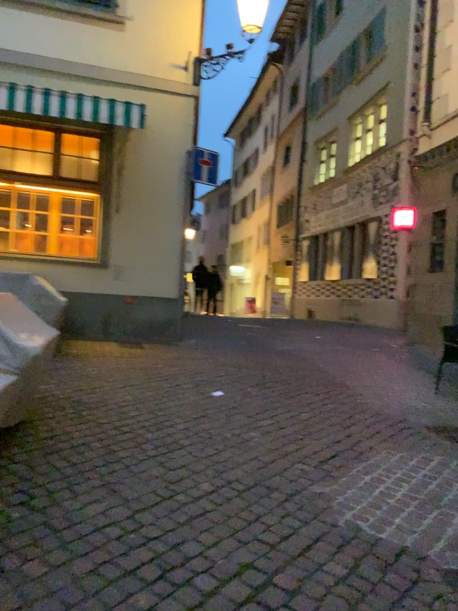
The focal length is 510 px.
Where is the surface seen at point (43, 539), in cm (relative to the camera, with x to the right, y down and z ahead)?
(-82, 106, 225)

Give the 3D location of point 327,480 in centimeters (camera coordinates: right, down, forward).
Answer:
(63, 115, 323)

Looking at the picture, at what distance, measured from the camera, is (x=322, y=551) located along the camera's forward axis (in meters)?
2.40

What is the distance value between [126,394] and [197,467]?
1600 millimetres

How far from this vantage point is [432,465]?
368cm

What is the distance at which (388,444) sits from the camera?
4.07 metres

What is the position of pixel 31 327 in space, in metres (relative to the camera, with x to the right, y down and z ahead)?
(-1.34, 0.19, 3.45)

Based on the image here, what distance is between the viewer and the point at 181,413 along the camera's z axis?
4266 millimetres

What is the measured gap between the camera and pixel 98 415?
3947 mm

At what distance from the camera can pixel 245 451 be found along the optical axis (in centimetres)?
358

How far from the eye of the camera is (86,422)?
376 cm

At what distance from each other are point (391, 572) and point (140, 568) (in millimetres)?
1117

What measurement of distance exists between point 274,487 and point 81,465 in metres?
1.16

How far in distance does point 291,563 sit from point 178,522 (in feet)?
1.92

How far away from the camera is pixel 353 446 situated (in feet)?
12.8

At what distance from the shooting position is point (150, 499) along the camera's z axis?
273cm
